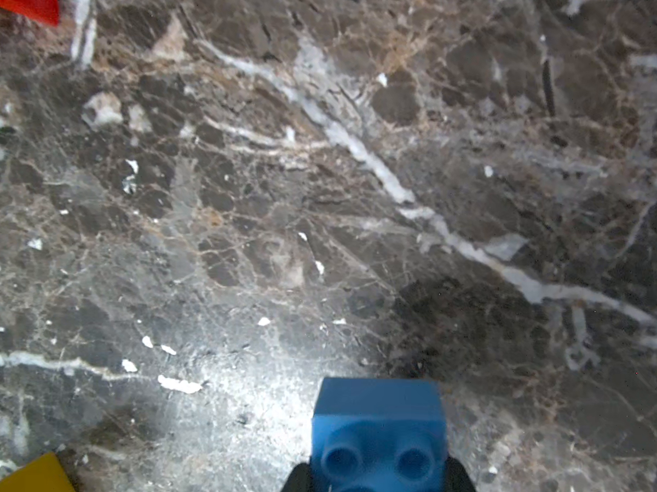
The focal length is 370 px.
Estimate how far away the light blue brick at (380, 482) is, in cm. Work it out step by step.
True size ≈ 2.9 cm
Endpoints: (315, 482), (442, 482)
Apparent size = 442 − 315 = 127 px
Distance = focal length × true size / apparent size = 370 × 2.9 / 127 = 8.4 cm
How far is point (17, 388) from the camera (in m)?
0.158
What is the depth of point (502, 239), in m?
0.126
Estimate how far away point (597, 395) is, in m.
0.127
